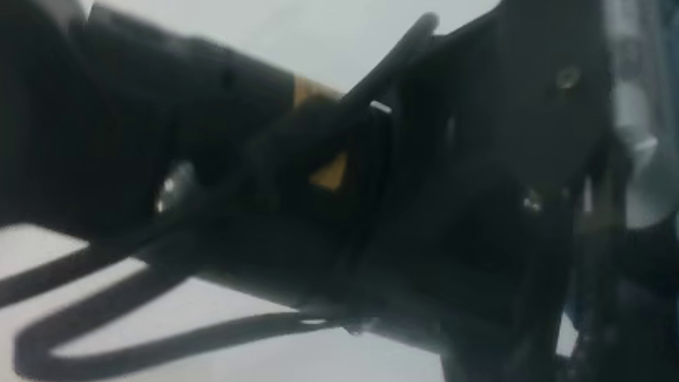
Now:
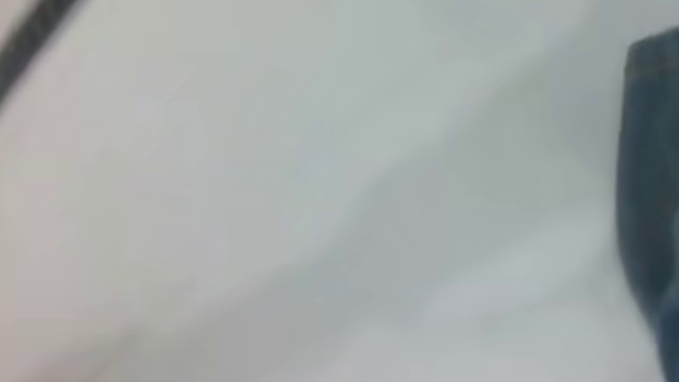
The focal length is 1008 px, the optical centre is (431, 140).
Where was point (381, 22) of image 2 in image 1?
[242, 31]
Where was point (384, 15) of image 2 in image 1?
[244, 25]
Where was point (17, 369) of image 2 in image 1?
out of view
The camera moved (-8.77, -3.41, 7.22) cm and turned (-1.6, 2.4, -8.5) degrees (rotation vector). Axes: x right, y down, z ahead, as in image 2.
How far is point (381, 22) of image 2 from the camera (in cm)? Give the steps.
Same point in image 1: (242, 31)
Lens distortion: small
Corrected for the turn = (242, 31) rotated by (1.6, -2.4, 8.5) degrees = (218, -29)
Parallax in x = 218 - 381 = -163 px
Pixels from centre = 218 - 431 = -213 px
Depth = (focal length × move right - pixels from centre × move ahead) / parallax = (1008 × (-8.77) - (-213) × 7.22) / (-163) = (-8840.16 - (-1537.86)) / (-163) = -7302.3 / (-163) = 44.8 cm
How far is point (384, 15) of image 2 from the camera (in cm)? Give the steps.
Same point in image 1: (244, 25)
Lens distortion: small
Corrected for the turn = (244, 25) rotated by (1.6, -2.4, 8.5) degrees = (221, -35)
Parallax in x = 221 - 384 = -163 px
Pixels from centre = 221 - 431 = -210 px
Depth = (focal length × move right - pixels from centre × move ahead) / parallax = (1008 × (-8.77) - (-210) × 7.22) / (-163) = (-8840.16 - (-1516.2)) / (-163) = -7323.96 / (-163) = 44.9 cm
